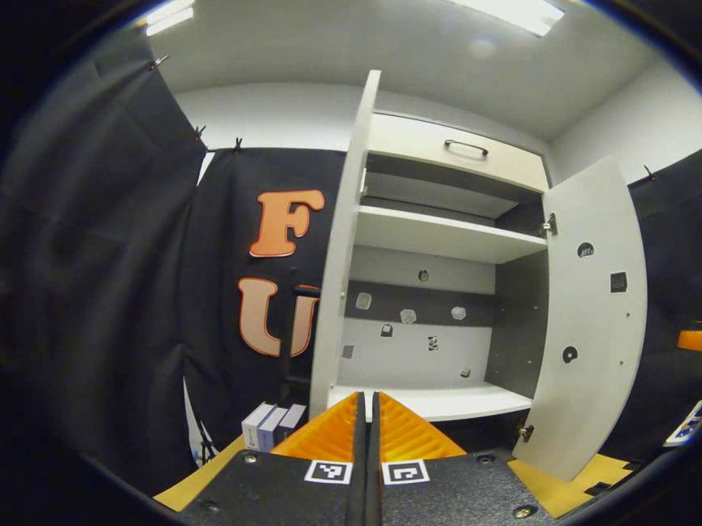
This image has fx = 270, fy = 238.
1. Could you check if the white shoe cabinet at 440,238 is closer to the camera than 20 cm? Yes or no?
no
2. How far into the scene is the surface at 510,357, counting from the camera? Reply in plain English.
In camera coordinates, the surface at 510,357 has a depth of 30.3 cm.
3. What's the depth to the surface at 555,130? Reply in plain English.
Seen from the camera, the surface at 555,130 lies at a depth of 77.6 cm.
